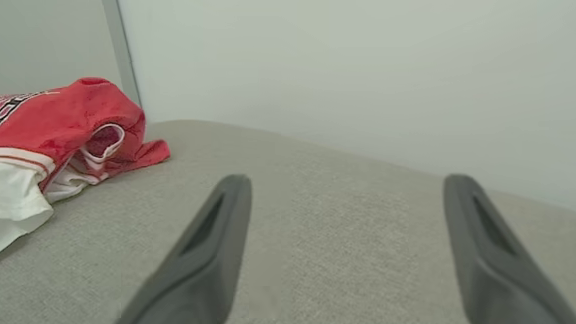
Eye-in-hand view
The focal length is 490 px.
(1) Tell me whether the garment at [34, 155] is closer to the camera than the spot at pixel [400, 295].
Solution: No.
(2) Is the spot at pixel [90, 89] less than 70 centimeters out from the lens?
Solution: Yes.
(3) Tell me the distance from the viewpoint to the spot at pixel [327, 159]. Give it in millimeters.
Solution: 525 millimeters.
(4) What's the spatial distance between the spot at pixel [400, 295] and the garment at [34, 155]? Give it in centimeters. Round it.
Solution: 34 centimeters.
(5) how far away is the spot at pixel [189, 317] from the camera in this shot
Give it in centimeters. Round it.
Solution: 8 centimeters.
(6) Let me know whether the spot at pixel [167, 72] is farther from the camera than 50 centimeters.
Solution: Yes.
